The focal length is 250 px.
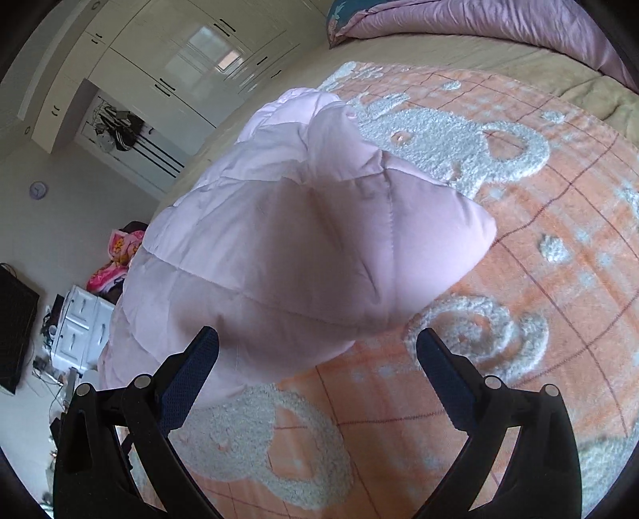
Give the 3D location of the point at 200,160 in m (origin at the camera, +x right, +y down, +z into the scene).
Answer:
(-0.541, -0.469, 0.971)

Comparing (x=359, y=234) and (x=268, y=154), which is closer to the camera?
(x=359, y=234)

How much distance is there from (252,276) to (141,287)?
0.14 m

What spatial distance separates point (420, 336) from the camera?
9.9cm

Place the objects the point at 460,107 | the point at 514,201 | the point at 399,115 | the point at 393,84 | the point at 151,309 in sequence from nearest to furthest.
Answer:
the point at 514,201 < the point at 151,309 < the point at 460,107 < the point at 399,115 < the point at 393,84

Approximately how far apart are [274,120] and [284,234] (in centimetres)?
13.9

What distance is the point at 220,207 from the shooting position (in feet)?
0.48

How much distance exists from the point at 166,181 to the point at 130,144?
765mm

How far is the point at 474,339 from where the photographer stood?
0.340 ft

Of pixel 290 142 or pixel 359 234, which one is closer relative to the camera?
pixel 359 234

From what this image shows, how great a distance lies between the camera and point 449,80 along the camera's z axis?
0.21 m

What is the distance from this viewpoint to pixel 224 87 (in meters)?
1.77

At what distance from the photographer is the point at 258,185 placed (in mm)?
143

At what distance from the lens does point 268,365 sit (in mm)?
119

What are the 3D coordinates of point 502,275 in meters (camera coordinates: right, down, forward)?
(0.100, 0.007, 0.106)

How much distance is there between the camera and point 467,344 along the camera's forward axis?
4.12 inches

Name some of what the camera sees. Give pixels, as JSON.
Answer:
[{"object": "mauve satin quilt", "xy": [479, 20]}, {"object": "olive-beige bed sheet", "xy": [459, 52]}, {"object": "black flat screen", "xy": [15, 327]}, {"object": "small white drawer cabinet", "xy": [80, 331]}]

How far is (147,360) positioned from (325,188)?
18.7 centimetres
